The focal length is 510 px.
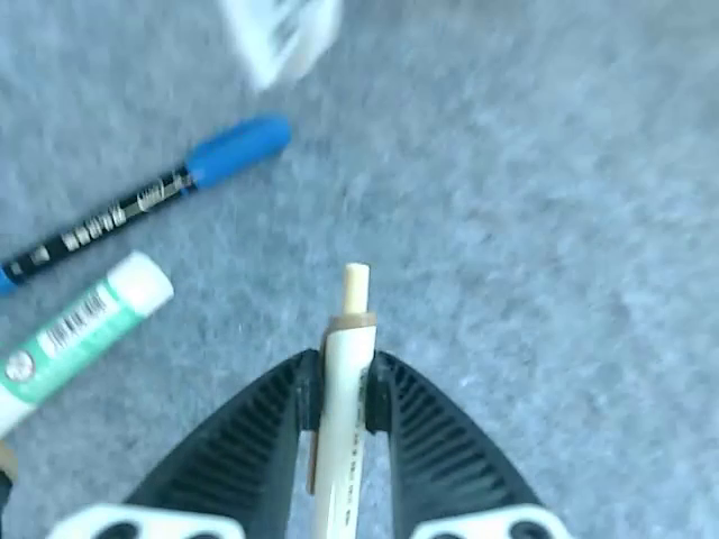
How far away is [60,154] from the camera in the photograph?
0.219m

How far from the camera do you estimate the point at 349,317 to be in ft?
0.414

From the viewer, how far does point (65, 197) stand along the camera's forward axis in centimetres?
21.5

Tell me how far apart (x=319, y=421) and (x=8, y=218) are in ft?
0.568

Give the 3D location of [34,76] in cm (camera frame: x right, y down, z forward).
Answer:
(-15.1, -8.6, 22.6)

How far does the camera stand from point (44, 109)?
22.3 cm

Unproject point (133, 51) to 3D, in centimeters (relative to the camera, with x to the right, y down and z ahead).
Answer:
(-10.8, -9.9, 22.9)

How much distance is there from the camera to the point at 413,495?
85 millimetres

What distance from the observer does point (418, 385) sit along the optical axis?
0.380 feet

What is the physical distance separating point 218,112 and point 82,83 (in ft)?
0.204

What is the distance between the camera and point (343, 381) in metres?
0.125

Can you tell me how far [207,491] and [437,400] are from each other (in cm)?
5.0

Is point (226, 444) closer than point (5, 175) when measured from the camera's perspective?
Yes

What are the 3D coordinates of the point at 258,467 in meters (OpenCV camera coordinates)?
(-0.020, 0.035, 0.090)

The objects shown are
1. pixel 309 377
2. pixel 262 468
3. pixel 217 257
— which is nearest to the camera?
pixel 262 468

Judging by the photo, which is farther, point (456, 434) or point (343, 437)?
point (343, 437)

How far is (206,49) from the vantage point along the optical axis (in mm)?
230

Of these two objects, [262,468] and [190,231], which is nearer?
[262,468]

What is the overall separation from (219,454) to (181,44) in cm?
20.2

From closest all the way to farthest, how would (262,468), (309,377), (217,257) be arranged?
1. (262,468)
2. (309,377)
3. (217,257)

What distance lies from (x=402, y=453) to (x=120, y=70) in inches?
8.52

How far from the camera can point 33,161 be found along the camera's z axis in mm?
218
